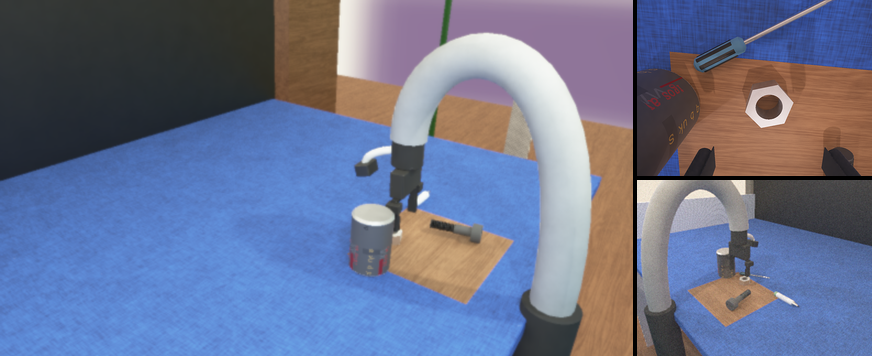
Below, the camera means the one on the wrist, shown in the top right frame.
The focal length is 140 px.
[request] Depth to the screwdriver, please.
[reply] Around 0.113 m
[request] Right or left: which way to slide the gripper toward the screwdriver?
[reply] Left
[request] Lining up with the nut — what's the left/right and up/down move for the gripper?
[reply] Right: 0.006 m; up: 0.014 m
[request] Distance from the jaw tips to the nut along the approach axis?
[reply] Around 0.042 m
